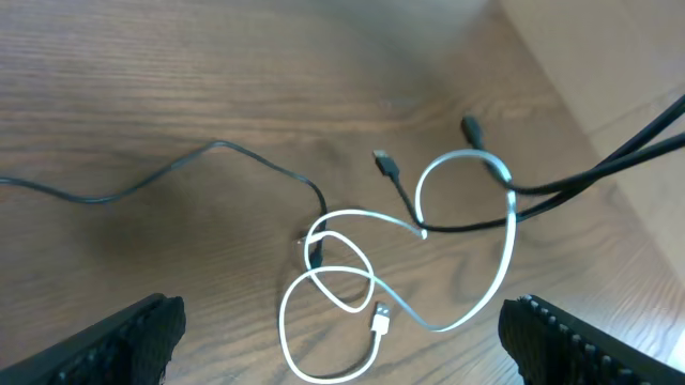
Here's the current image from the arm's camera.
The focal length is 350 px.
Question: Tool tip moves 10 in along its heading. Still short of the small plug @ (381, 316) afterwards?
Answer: No

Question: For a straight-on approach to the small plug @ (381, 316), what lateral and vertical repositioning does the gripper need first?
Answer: The offset is 1.4 in right and 6.9 in down.

